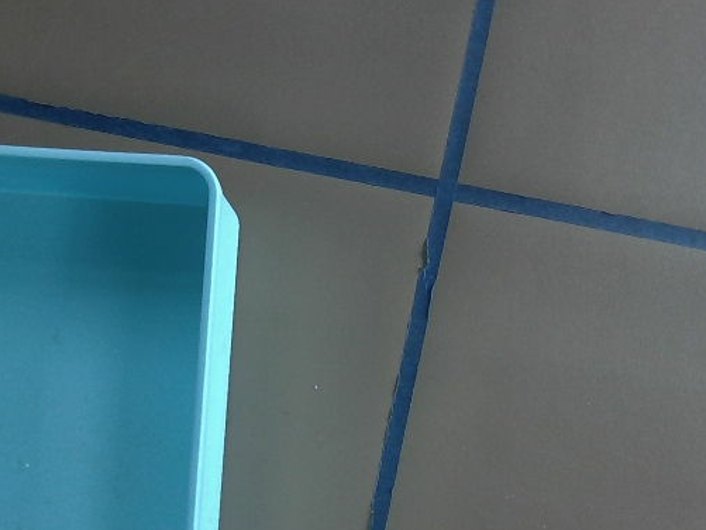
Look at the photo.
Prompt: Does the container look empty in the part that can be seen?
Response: Yes, apart from a tiny speck

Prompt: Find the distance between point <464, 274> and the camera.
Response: Roughly 14 in.

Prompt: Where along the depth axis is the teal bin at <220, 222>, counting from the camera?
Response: Roughly 11 in.

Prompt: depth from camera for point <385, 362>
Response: Roughly 14 in.

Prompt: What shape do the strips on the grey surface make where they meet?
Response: A cross

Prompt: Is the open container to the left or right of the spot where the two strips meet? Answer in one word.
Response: Left

